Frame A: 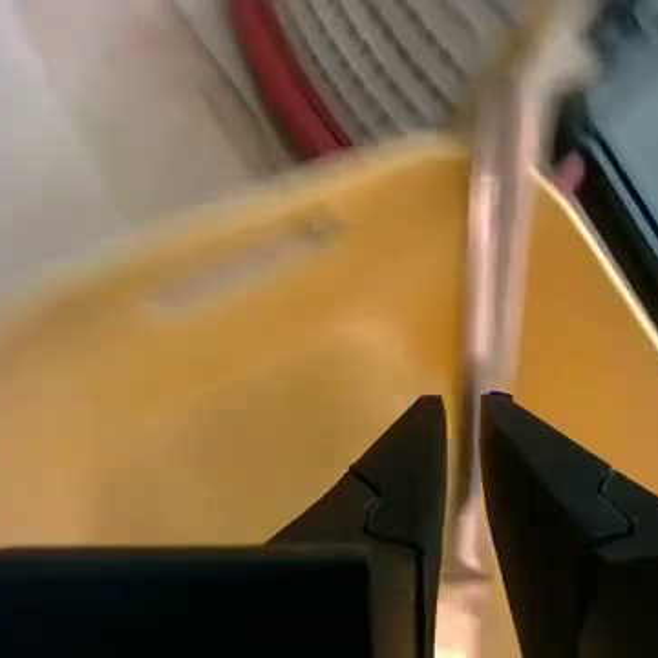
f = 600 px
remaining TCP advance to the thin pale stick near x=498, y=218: 3.6 cm
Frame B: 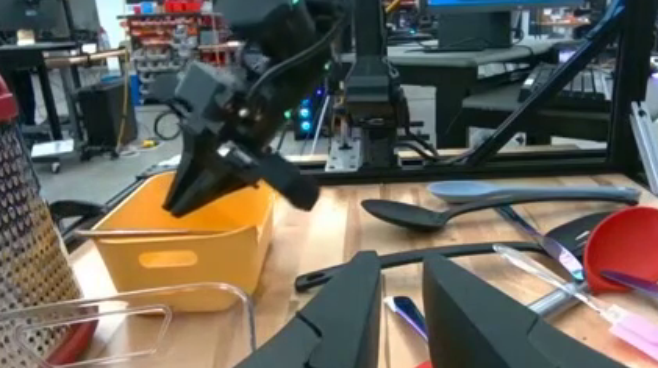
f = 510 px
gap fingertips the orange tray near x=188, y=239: 33.0 cm
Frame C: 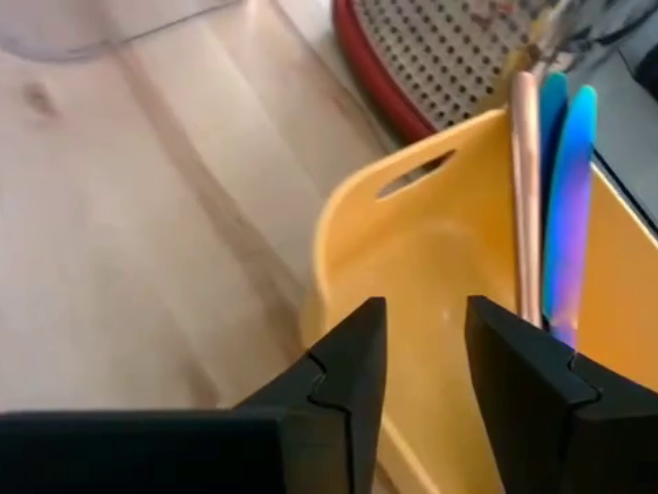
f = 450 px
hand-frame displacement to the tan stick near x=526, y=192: right by 4.4 cm / up by 1.1 cm / forward by 8.6 cm
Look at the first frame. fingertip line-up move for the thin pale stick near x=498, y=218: right by 0.7 cm / up by 3.2 cm
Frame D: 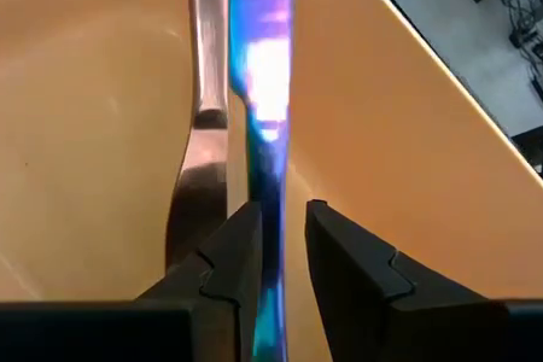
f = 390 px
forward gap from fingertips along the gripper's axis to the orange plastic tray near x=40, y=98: 4.3 cm
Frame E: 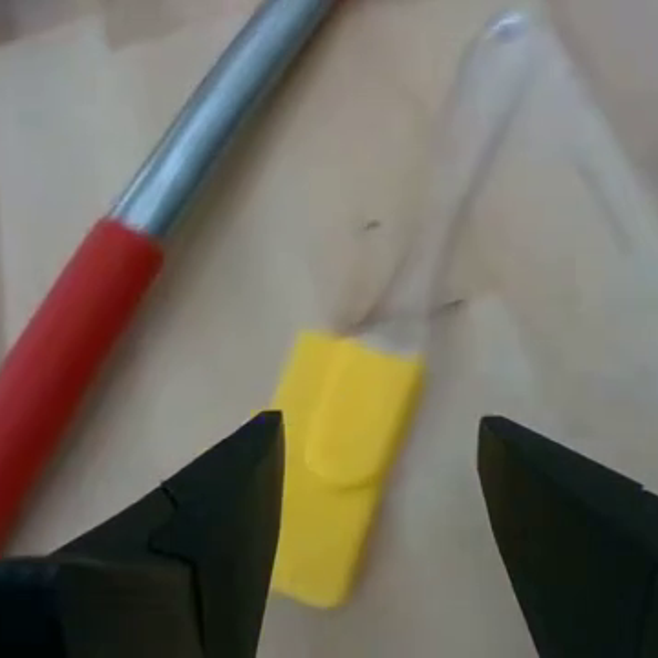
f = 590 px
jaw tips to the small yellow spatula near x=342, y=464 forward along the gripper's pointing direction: 2.3 cm
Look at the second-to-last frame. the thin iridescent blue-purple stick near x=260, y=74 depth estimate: 10.6 cm
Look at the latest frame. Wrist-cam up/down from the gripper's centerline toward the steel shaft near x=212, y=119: up
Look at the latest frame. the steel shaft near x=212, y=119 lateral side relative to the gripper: left
